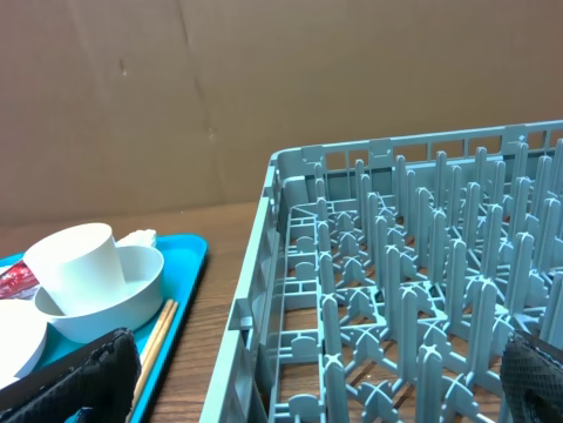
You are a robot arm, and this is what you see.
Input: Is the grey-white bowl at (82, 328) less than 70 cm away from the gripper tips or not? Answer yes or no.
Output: Yes
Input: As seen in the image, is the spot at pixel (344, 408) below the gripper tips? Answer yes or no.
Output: Yes.
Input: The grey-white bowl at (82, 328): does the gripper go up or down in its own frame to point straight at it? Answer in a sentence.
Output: It's down.
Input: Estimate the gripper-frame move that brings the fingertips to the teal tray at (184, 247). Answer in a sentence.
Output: It's 17.9 cm left, 18.3 cm down and 36.5 cm forward in the gripper's frame.
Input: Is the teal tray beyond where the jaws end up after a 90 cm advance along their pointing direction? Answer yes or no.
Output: No
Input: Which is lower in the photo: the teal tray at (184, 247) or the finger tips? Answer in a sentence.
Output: The finger tips are lower in the photo.
